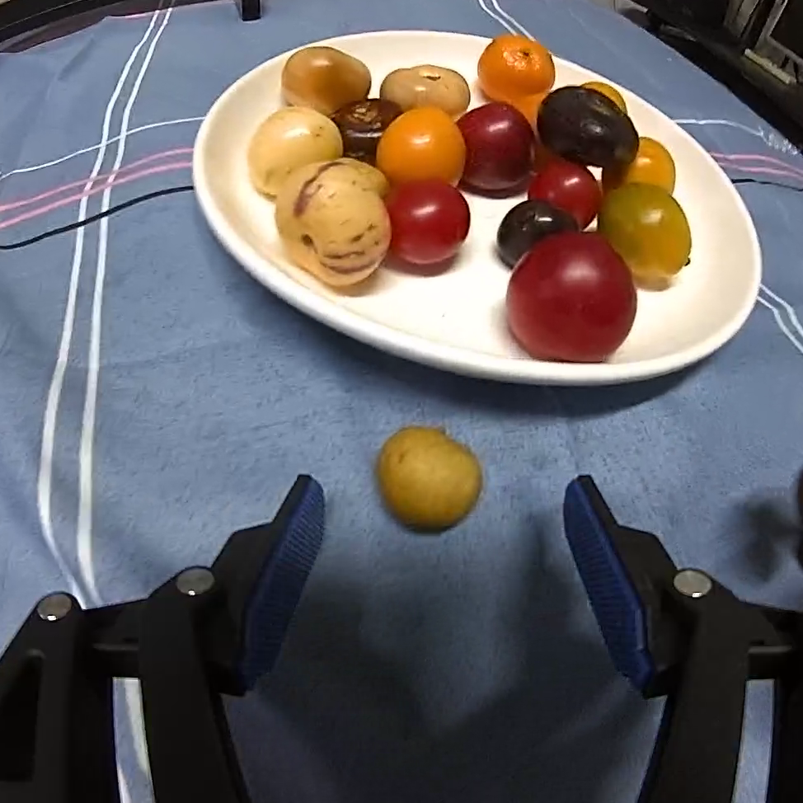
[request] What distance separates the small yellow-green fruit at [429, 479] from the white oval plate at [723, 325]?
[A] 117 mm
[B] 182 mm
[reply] [A]
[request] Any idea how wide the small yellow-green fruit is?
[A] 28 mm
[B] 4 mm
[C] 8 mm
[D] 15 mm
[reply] [A]
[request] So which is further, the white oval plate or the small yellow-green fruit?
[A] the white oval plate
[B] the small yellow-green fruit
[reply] [A]
